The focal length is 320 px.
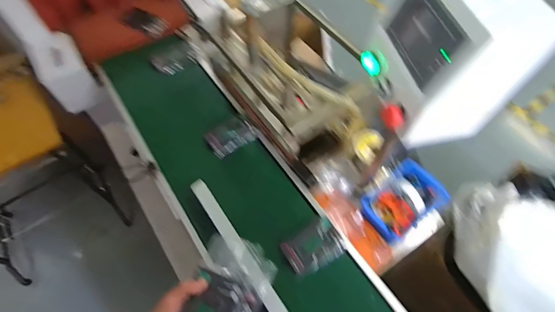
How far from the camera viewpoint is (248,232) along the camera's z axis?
32.93 inches

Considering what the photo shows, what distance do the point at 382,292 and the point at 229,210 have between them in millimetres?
436

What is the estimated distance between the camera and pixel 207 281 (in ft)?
1.46

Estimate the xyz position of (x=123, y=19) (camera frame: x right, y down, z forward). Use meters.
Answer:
(-0.546, -0.484, 1.121)

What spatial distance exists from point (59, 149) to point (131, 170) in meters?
0.35

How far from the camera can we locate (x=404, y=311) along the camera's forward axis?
0.65 metres

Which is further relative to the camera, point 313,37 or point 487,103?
point 313,37

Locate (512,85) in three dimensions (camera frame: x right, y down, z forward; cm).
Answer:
(30.5, -9.1, 40.9)

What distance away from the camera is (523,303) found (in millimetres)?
851

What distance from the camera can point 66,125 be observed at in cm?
148.3

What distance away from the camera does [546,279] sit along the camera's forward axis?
0.85 meters

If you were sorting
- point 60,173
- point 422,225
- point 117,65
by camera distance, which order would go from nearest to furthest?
point 422,225 → point 117,65 → point 60,173

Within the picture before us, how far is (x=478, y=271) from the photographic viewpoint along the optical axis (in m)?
0.87

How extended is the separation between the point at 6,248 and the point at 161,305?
4.428ft

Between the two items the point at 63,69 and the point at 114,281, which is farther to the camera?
the point at 114,281

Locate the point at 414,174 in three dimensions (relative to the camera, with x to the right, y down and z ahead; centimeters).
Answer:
(37.5, 5.0, 86.2)

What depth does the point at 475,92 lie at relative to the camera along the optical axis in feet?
1.40

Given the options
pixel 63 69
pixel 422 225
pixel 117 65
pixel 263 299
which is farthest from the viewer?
pixel 117 65

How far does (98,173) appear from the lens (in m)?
1.63

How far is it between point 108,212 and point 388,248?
56.77 inches

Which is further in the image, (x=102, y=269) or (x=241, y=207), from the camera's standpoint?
(x=102, y=269)

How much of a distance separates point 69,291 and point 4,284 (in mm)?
261

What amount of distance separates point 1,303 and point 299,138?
5.333 feet
